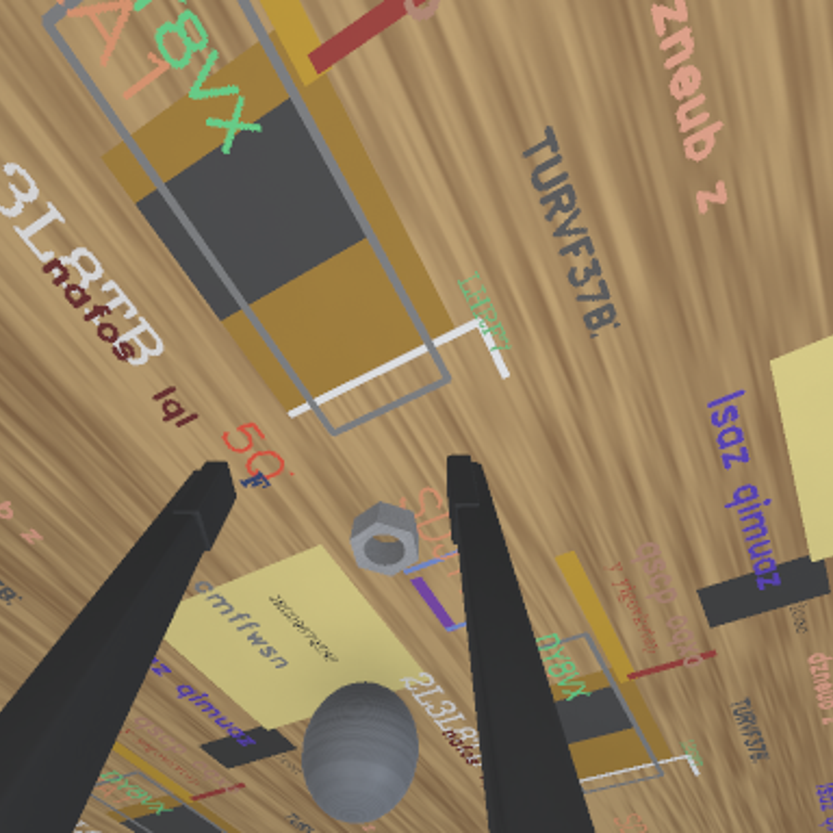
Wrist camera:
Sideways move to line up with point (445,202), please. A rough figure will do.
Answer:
Right 3 centimetres
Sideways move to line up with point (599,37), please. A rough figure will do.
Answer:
Right 7 centimetres
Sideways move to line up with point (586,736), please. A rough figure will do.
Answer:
Right 12 centimetres
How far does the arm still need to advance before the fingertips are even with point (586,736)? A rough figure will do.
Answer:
About 6 centimetres
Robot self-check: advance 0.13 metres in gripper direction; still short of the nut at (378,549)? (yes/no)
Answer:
No
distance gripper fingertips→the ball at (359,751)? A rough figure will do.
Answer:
About 17 centimetres
